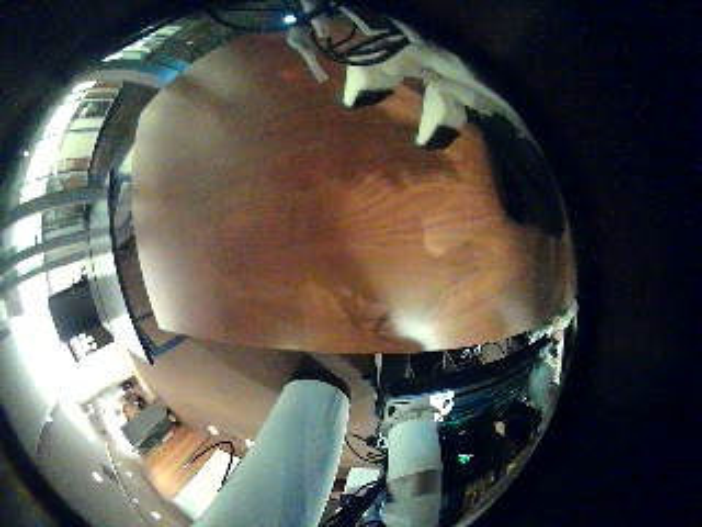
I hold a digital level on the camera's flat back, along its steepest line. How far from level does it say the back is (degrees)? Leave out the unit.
7
